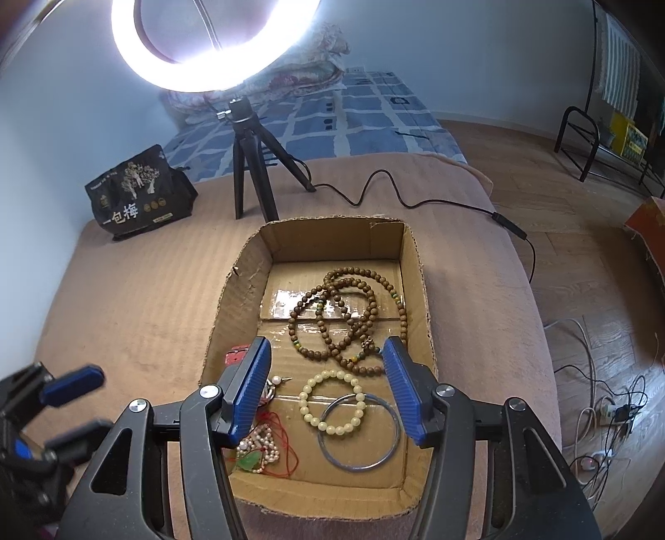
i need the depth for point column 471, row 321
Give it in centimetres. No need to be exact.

24 centimetres.

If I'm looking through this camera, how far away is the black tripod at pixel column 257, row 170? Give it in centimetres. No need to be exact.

I'd say 28 centimetres.

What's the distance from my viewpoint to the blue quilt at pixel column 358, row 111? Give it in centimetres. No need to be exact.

Approximately 62 centimetres.

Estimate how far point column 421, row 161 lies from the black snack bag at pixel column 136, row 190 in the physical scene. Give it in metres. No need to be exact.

Around 0.53 metres, point to point.

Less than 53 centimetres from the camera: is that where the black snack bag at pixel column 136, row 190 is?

Yes.

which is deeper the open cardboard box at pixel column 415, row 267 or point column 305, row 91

It would be point column 305, row 91.

